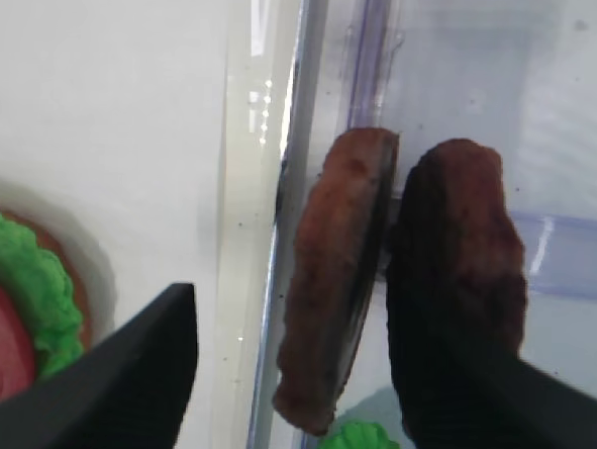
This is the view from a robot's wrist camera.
[request] Tell me how far into the scene the surface at (x=385, y=164) sits, measured from the camera.
[reply] ~5.3 inches
[request] Could you estimate how far the surface at (x=215, y=61) is from the camera?
[reply] ~7.3 inches
[request] How far away from the viewer does the surface at (x=539, y=374) sit?
[reply] ~3.1 inches
